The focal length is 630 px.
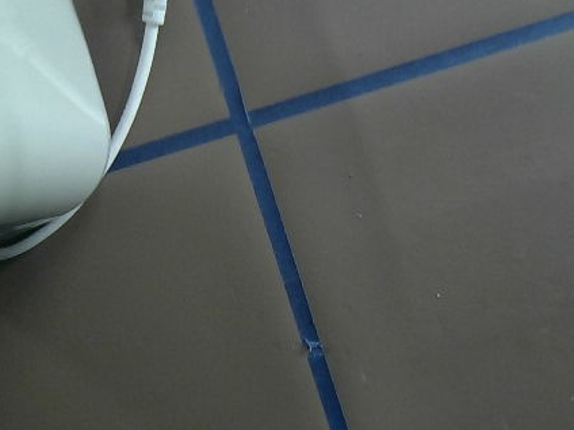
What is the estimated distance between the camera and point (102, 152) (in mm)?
322

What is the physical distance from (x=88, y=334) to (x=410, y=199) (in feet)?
0.643

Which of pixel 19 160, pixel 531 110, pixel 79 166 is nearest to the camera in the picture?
pixel 19 160

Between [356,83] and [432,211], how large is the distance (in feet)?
0.269

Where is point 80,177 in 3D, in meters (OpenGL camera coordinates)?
(-0.098, 0.018, -0.303)

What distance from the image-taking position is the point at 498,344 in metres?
0.350

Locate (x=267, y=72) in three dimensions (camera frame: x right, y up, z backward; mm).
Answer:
(-11, 78, -345)

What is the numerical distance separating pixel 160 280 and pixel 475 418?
0.195 metres

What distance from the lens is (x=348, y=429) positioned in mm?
356

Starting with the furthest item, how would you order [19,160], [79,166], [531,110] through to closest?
[531,110] > [79,166] > [19,160]

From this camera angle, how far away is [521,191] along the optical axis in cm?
34.4

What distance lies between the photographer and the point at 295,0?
0.342m

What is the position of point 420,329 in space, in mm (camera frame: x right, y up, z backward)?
(75, -64, -351)

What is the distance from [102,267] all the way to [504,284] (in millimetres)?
225

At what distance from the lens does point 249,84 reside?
0.346m

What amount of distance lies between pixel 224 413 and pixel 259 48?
20.5 cm

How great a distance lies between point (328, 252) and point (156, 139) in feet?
0.372

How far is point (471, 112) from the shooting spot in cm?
34.2

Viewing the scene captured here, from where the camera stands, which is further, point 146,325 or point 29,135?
point 146,325

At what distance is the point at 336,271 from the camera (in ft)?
1.151

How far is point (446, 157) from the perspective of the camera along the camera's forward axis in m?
0.344

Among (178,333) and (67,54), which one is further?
(178,333)
